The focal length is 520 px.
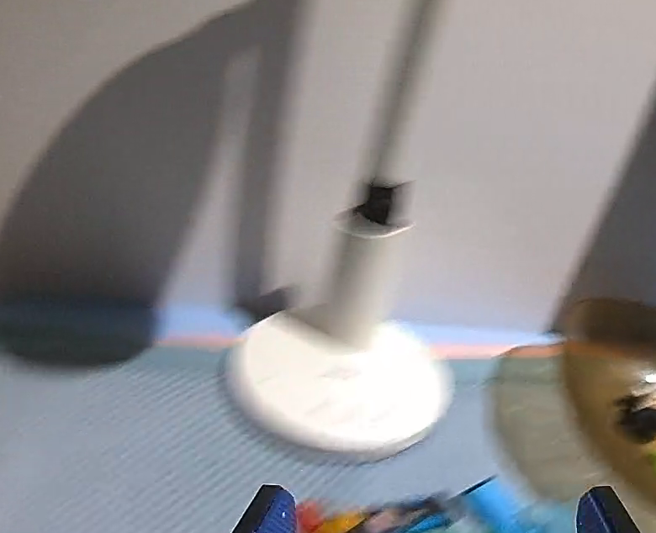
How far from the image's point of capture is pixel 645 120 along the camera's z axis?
0.40m

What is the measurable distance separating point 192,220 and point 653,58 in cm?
41.8

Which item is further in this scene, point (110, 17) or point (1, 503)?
point (110, 17)

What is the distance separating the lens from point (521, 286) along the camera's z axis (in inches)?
18.68

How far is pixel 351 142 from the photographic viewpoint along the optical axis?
0.40 meters

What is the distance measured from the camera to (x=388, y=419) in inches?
12.97

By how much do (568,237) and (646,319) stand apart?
11.5 cm

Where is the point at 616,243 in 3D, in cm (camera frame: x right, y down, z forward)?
(28.5, -3.2, 46.1)

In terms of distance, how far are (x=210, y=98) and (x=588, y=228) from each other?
35.4 centimetres

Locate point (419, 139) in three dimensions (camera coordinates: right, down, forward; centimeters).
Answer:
(6.8, -10.1, 39.6)

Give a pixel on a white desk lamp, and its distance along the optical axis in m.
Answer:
(346, 387), 0.351 m

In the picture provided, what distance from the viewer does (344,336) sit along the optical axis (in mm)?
387

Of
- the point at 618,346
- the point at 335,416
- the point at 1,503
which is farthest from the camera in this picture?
the point at 618,346

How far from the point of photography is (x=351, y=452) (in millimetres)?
307

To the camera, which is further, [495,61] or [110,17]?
[495,61]

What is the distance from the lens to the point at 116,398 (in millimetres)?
322

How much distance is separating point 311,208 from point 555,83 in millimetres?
225

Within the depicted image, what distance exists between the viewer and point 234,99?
37.0 centimetres
